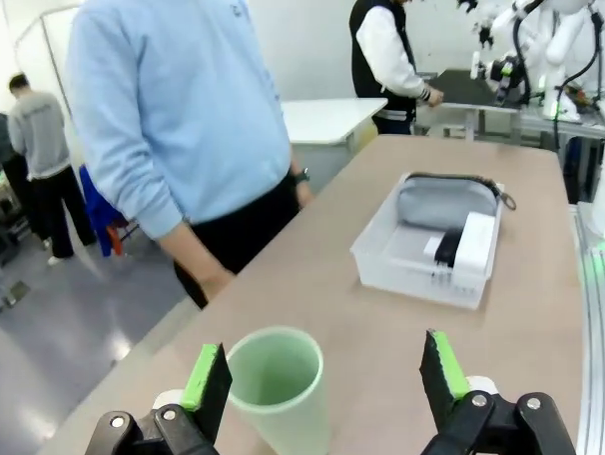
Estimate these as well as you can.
(1) Given the surface at (152, 387) and the cup at (277, 392), return the one farther from the camera. Tell me briefly.
Solution: The surface at (152, 387), I'd say.
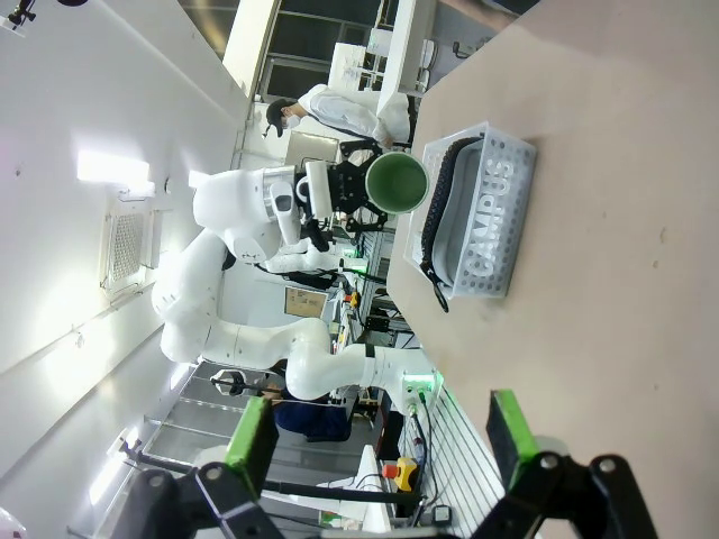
(2) Given the surface at (209, 29) and the basket at (503, 208), return the one farther from the camera. Tell me briefly.
Solution: The surface at (209, 29), I'd say.
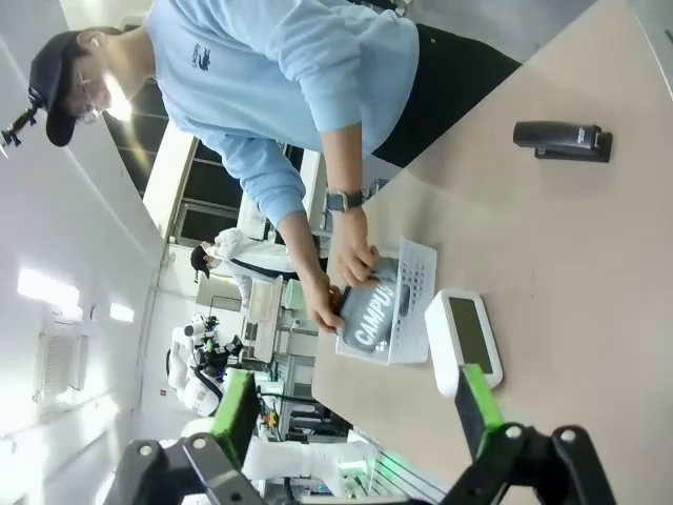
(3) Given the pouch at (373, 312) and the white box at (463, 339), return the one farther from the camera. Tell me briefly.
Solution: The pouch, I'd say.
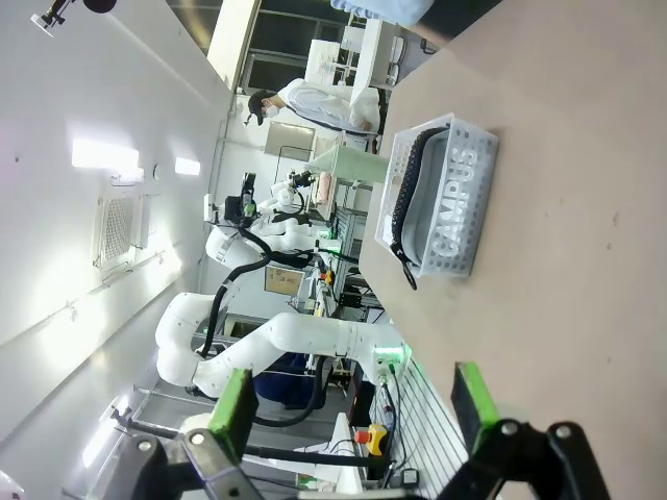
(4) Given the basket at (490, 156) and the surface at (154, 73), return the one farther from the camera. Tell me briefly.
Solution: The surface at (154, 73), I'd say.
